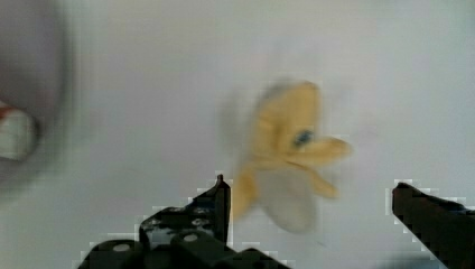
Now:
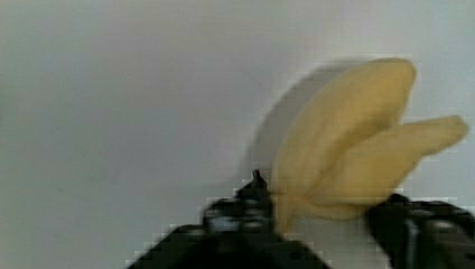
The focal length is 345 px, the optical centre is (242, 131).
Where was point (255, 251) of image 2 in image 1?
on the gripper
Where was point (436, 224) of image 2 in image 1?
on the gripper
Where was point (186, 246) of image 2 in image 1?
on the gripper
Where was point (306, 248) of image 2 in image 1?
on the gripper
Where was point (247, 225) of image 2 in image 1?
on the gripper
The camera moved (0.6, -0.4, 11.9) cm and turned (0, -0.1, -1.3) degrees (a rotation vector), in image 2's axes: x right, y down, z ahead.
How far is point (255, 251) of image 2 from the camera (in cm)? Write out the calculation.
In image 1: it moves with the camera, so can't triangulate
Depth ~ 9.2 cm
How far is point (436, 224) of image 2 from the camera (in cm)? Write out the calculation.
In image 1: it moves with the camera, so can't triangulate
Depth ~ 11.7 cm
